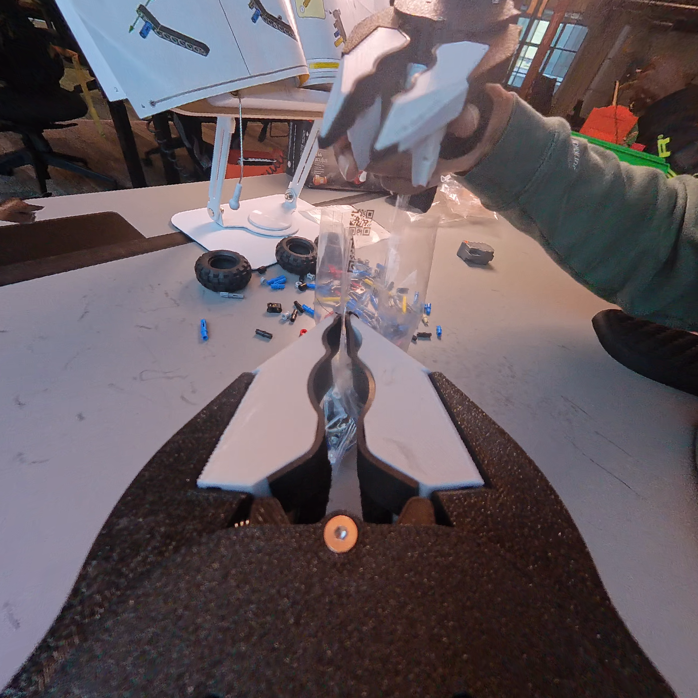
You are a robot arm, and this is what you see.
Say the depth of pixel (67, 160).
Answer: 166.4 cm
Give me the range from the camera to pixel (653, 485).
Answer: 24.5 cm
Compute the depth of pixel (456, 19) in camera coordinates.
Answer: 17.0 cm
